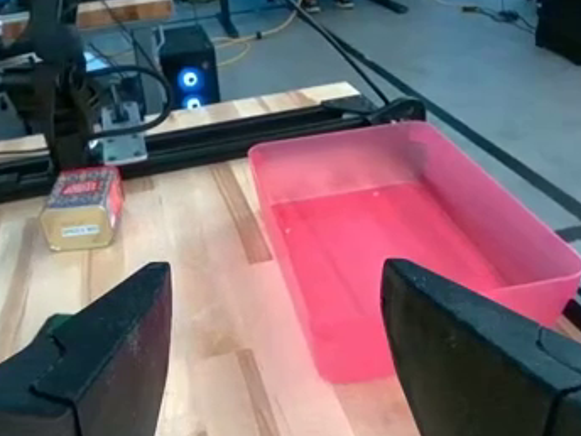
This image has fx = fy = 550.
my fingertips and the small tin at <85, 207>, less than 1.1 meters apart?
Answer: Yep.
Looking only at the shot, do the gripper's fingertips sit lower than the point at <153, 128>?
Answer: Yep.
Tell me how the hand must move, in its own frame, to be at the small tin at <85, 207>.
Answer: Left 0.158 meters, then down 0.132 meters, then forward 0.394 meters.
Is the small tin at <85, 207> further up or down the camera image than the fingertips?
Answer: Up.
